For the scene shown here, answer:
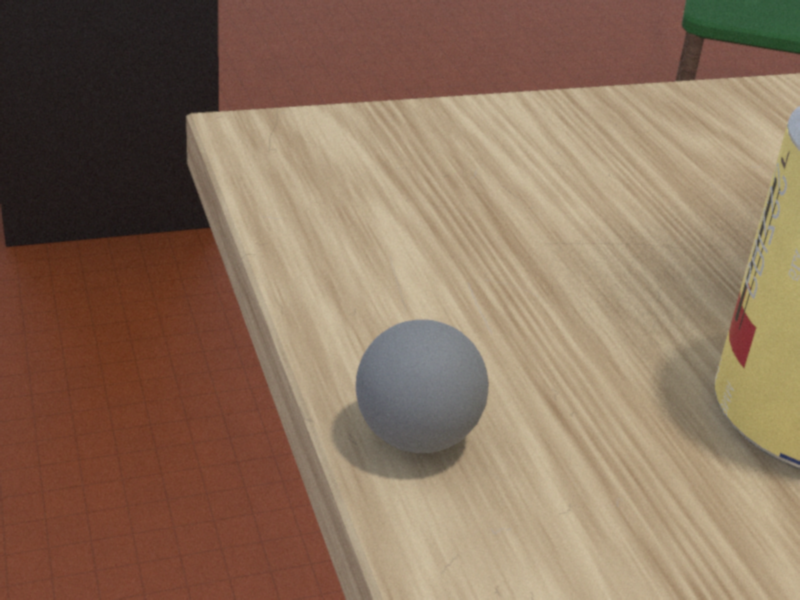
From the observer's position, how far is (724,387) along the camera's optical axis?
1.358 feet

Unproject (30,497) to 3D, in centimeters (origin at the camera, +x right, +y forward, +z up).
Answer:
(-50.6, 164.8, -27.0)

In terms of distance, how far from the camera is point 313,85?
2.833m

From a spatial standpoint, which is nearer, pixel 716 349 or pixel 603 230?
pixel 716 349

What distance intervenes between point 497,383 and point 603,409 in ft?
0.125

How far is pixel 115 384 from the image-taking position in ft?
6.111

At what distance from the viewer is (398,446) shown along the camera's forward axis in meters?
0.379

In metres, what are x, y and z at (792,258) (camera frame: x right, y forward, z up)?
(0.120, 0.368, 0.013)

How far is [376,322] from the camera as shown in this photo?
1.481 feet

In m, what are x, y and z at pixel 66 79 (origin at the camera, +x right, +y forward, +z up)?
(-0.558, 2.015, 0.369)

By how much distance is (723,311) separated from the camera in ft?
1.561

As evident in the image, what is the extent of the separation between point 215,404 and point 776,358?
1518 millimetres

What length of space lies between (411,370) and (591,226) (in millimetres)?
184

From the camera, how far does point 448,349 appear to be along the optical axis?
14.61 inches

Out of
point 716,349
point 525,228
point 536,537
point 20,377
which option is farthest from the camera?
point 20,377

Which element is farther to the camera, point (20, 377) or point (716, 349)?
point (20, 377)

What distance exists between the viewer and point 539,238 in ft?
1.679

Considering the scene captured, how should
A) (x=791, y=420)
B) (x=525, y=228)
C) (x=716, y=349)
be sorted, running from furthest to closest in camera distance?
(x=525, y=228)
(x=716, y=349)
(x=791, y=420)

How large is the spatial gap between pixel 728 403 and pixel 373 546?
137 millimetres

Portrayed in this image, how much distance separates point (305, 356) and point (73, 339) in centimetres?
159.8

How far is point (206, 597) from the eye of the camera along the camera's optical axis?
1.526 m

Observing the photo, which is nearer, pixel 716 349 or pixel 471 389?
pixel 471 389

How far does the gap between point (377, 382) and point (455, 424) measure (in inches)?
1.08
